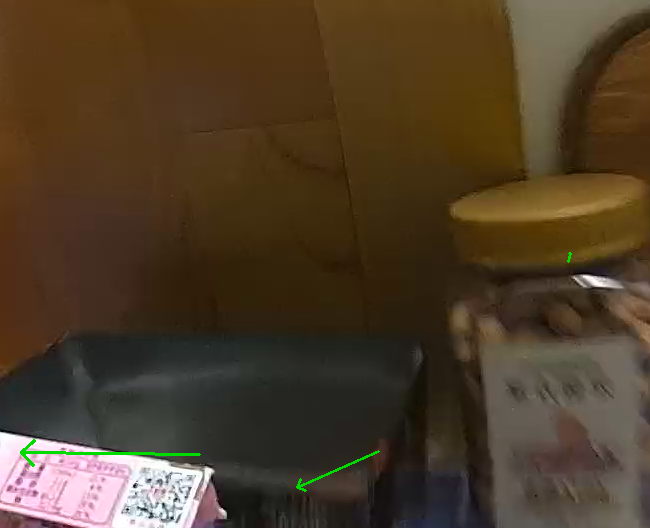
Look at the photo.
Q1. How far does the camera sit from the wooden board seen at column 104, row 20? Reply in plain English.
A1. It's 38 cm away.

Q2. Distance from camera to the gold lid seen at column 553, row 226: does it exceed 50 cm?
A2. no

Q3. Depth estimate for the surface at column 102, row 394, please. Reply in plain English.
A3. The camera is 37 cm from the surface at column 102, row 394.

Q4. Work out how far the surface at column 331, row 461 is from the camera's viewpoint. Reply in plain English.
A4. 28 cm or so.

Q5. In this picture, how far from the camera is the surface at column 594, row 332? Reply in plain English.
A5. That's 29 cm.

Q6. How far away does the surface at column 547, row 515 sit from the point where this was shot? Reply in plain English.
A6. Looks like 31 cm.

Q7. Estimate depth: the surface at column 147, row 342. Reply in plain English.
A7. About 40 cm from the camera.

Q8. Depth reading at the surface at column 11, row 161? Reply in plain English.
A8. Close to 42 cm.

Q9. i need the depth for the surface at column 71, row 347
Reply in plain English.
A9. It's 40 cm away.

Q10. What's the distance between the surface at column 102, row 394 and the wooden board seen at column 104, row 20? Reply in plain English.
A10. Close to 20 cm.

